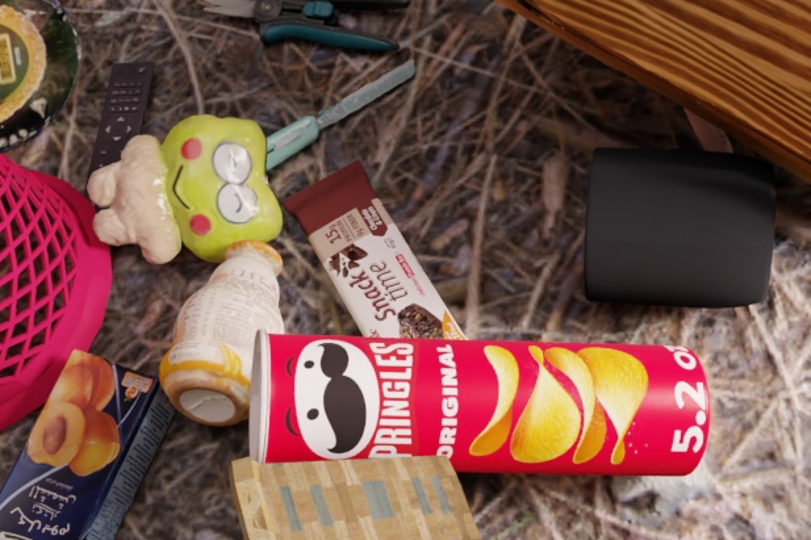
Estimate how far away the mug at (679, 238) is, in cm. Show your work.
Edges: (584, 227), (775, 227)
Real size across the view ≈ 10.5 cm
Apparent size = 775 − 584 = 191 px
Focal length ≈ 1210 px
Distance from the camera = focal length × real size ÷ apparent size = 1210 × 10.5 ÷ 191 = 66.5 cm
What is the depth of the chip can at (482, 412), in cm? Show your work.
Edges: (250, 398), (712, 412)
Real size across the view ≈ 23.0 cm
Apparent size = √((712 − 250)² + (412 − 398)²) = 462 px
Distance from the camera = focal length × real size ÷ apparent size = 1210 × 23.0 ÷ 462 = 60.2 cm
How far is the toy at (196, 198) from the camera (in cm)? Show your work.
Edges: (88, 198), (277, 198)
Real size across the view ≈ 11.5 cm
Apparent size = 277 − 88 = 189 px
Distance from the camera = focal length × real size ÷ apparent size = 1210 × 11.5 ÷ 189 = 73.6 cm
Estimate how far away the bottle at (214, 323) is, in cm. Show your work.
Edges: (265, 243), (189, 418)
Real size across the view ≈ 11.0 cm
Apparent size = √((265 − 189)² + (418 − 243)²) = 191 px
Distance from the camera = focal length × real size ÷ apparent size = 1210 × 11.0 ÷ 191 = 69.7 cm
